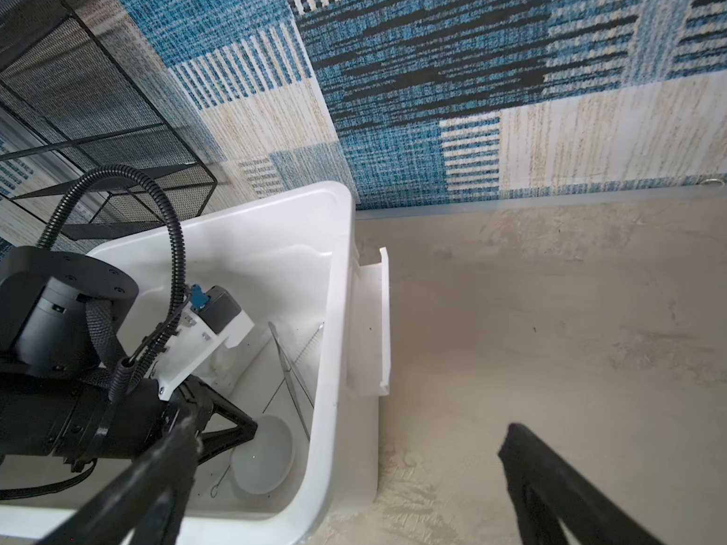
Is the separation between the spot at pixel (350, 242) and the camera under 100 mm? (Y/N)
N
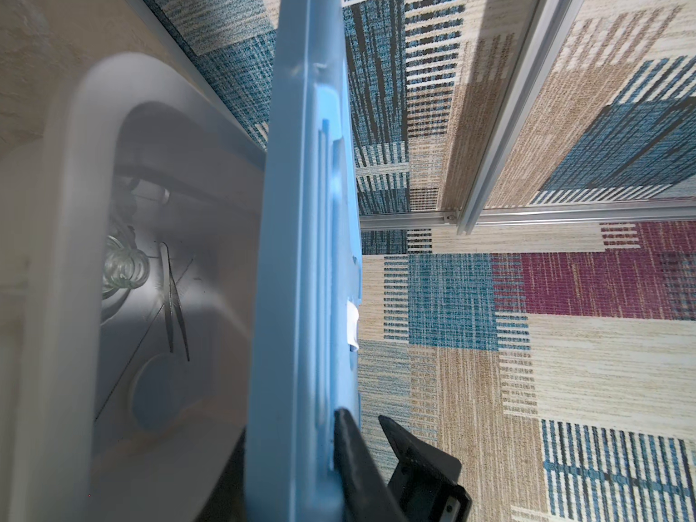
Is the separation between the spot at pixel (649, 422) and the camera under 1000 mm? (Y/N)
Y
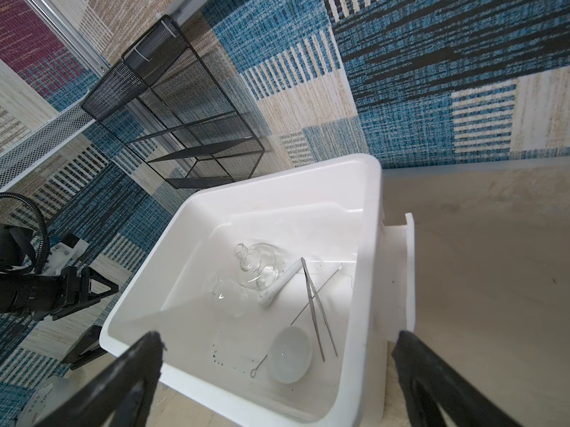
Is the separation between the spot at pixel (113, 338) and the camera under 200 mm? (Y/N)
N
